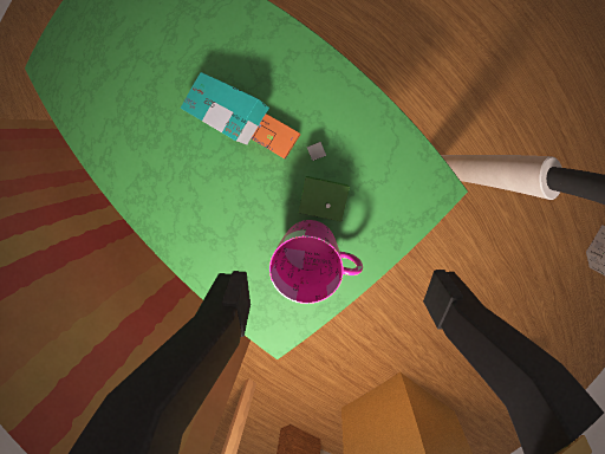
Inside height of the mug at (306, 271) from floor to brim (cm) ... 10.2
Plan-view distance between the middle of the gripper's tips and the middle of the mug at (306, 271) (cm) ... 9.8
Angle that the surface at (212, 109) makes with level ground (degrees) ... 11
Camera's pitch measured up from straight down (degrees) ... 14
